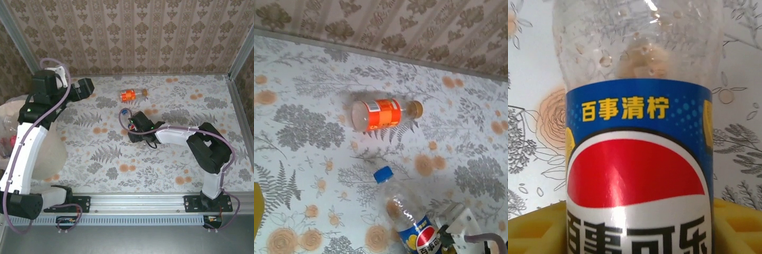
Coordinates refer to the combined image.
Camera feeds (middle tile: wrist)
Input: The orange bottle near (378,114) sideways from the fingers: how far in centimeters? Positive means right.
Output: -1.3
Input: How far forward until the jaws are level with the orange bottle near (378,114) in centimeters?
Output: 33.8
